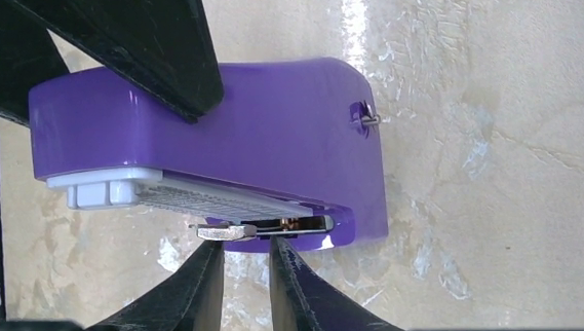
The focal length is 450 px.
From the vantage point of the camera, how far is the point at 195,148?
118mm

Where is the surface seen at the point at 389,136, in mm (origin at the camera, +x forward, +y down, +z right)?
(293, -18, 61)

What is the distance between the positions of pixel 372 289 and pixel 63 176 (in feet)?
0.740

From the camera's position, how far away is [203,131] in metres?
0.122

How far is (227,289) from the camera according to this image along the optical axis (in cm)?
30.0

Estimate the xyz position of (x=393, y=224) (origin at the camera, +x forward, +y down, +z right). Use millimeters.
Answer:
(290, 38, 64)

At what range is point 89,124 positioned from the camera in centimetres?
10.4

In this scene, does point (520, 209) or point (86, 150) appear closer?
point (86, 150)

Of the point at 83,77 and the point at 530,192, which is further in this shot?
the point at 530,192

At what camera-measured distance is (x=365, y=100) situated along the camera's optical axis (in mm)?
267

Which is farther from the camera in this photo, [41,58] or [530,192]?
[530,192]

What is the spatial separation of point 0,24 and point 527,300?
299mm

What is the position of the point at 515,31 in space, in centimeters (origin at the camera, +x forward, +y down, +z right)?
(28.7, -8.0, 13.4)

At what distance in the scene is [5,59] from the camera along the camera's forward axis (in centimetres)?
11.6

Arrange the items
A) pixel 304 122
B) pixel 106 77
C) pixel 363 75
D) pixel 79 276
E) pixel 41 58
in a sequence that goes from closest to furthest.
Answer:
pixel 106 77 < pixel 41 58 < pixel 304 122 < pixel 363 75 < pixel 79 276

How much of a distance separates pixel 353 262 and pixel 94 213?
0.189 m

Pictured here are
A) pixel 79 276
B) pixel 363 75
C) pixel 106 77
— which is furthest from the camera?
pixel 79 276

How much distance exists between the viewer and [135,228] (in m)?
0.311

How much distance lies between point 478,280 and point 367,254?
0.222ft

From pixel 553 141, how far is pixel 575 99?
27mm

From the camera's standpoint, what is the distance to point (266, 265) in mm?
298

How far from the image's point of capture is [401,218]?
289mm

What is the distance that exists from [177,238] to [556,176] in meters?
0.244
